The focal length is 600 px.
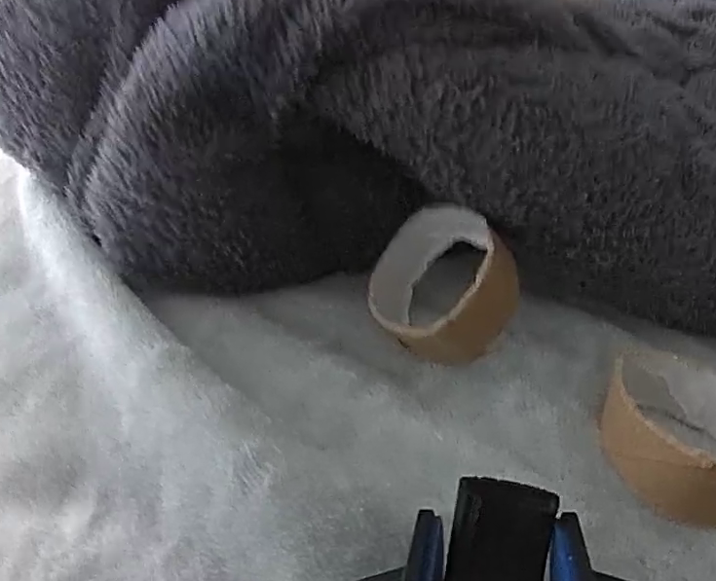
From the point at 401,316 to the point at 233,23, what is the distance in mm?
108

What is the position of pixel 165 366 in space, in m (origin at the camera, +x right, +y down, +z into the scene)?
(-0.056, 0.020, 0.165)

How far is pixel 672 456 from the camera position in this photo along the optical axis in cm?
12.7

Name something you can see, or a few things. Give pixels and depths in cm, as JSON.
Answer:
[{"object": "pale bed cover", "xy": [110, 531], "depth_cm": 12.7}, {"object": "big grey fleece blanket", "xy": [648, 123], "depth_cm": 17.5}]

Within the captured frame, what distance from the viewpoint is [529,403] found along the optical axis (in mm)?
169

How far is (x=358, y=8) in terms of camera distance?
15.3 centimetres

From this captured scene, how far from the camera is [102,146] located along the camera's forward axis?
19.0cm

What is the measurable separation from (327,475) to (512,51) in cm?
13.1

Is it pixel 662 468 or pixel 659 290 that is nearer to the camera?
pixel 662 468

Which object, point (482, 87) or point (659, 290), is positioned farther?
point (659, 290)

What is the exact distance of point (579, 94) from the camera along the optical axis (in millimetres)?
169

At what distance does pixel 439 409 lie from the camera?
0.551 feet

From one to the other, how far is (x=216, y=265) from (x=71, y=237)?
0.260ft

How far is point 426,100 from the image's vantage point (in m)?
0.16

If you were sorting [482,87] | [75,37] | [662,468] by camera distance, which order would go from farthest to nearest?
1. [75,37]
2. [482,87]
3. [662,468]

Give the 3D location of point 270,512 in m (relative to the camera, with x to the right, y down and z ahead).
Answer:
(-0.021, 0.049, 0.128)

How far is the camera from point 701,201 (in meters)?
0.17
